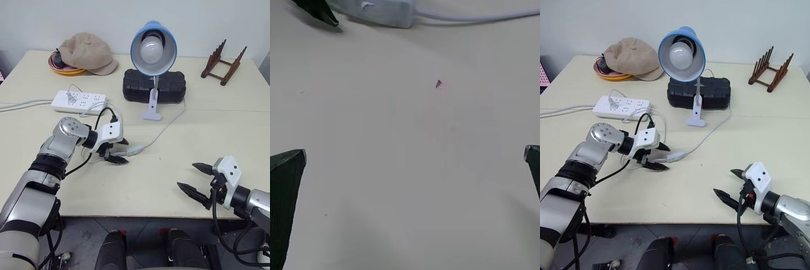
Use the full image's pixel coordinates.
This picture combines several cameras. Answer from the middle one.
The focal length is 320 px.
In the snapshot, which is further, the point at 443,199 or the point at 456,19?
the point at 456,19

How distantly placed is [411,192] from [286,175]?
0.092 metres

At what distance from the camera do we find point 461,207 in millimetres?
162

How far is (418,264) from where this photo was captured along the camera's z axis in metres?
0.143

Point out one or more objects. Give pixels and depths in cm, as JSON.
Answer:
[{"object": "switch", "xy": [376, 2], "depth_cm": 24.2}]

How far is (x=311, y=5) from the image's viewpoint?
9.43 inches

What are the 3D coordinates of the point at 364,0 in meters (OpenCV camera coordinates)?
(-0.031, -0.103, 0.244)

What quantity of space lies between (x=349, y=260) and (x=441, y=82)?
127mm

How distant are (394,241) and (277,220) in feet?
0.275

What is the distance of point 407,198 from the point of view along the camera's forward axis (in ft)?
0.541

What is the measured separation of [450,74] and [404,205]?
101mm

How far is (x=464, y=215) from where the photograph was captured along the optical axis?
158 mm

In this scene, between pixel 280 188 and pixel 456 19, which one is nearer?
pixel 280 188

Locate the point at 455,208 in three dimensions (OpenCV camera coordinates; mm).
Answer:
(25, 36, 161)

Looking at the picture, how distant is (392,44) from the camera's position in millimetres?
242

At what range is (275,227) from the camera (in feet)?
0.241

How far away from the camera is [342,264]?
0.458 feet
